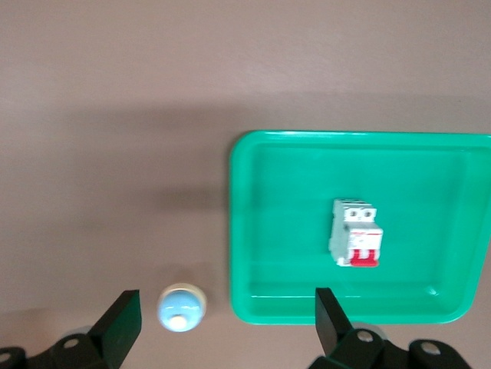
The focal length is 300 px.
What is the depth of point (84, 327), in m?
0.43
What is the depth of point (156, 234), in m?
0.40
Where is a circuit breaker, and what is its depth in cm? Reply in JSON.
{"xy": [355, 232], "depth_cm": 33.3}
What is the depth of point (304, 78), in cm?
34.6
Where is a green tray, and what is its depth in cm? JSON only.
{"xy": [245, 231], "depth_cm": 38.4}
